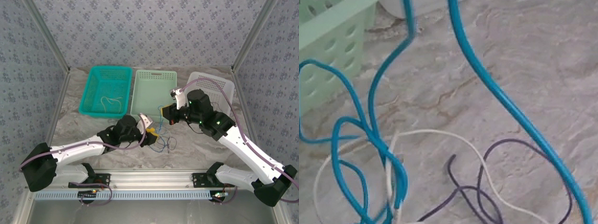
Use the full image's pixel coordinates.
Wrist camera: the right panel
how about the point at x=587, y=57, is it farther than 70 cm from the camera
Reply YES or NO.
NO

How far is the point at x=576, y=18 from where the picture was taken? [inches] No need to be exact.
14 in

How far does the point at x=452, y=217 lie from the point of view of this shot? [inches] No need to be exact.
10 in

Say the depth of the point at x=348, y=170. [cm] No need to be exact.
25 cm

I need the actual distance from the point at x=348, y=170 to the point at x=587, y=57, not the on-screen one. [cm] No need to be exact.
21 cm

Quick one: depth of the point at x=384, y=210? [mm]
242 mm

